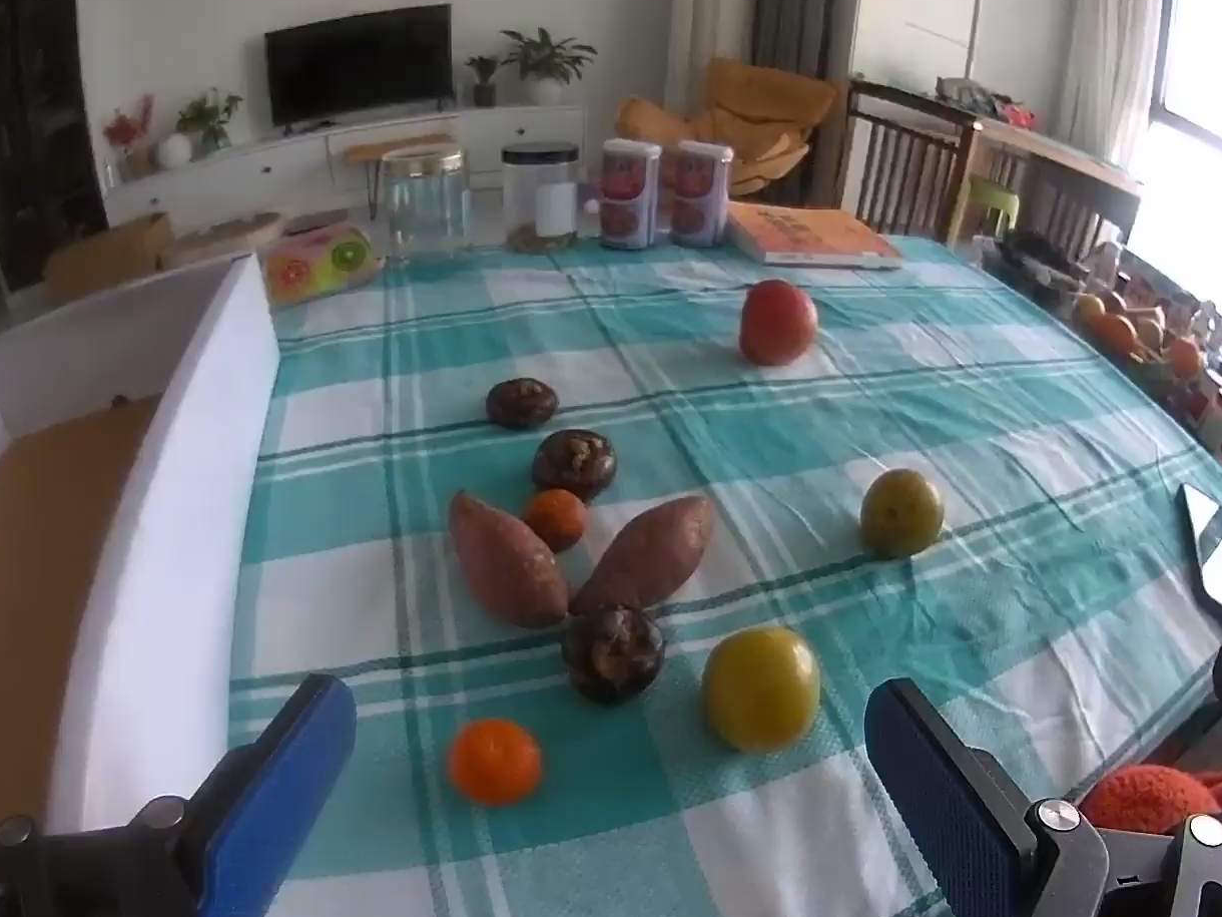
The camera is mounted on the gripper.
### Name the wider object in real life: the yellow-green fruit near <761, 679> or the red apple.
the red apple

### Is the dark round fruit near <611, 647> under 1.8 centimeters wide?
no

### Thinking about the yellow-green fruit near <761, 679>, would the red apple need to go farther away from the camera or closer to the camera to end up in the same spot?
closer

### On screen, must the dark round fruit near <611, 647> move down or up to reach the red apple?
up

